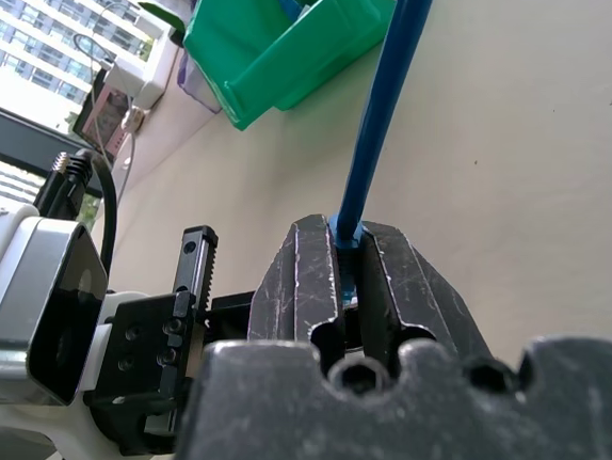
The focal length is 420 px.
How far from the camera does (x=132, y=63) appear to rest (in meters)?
0.640

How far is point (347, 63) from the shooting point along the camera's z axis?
258 millimetres

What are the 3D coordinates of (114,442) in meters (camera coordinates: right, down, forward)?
(-0.066, 0.073, 0.146)

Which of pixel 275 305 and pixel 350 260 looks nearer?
pixel 275 305

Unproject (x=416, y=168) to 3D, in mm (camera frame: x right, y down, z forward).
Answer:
(48, -27, 184)

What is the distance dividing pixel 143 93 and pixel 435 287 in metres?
0.665

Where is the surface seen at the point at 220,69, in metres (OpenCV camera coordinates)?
(-0.058, -0.107, 0.280)

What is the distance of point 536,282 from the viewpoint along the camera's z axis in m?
0.127

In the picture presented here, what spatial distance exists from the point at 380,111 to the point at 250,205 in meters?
0.229

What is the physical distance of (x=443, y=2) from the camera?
0.212m

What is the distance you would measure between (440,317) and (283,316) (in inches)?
0.98

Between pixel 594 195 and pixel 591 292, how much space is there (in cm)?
2.9

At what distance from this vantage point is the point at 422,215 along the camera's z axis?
172 mm

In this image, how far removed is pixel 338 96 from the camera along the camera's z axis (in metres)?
0.258

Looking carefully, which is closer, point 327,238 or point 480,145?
point 327,238

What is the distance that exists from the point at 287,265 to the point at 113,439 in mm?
113

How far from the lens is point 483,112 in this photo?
0.166 m

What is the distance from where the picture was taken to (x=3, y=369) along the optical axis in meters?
0.097

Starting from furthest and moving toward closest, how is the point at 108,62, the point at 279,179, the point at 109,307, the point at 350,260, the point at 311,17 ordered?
1. the point at 108,62
2. the point at 279,179
3. the point at 311,17
4. the point at 109,307
5. the point at 350,260

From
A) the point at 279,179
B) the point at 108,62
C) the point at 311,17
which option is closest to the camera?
the point at 311,17

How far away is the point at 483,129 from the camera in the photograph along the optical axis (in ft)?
0.536

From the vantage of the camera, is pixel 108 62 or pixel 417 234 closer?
pixel 417 234
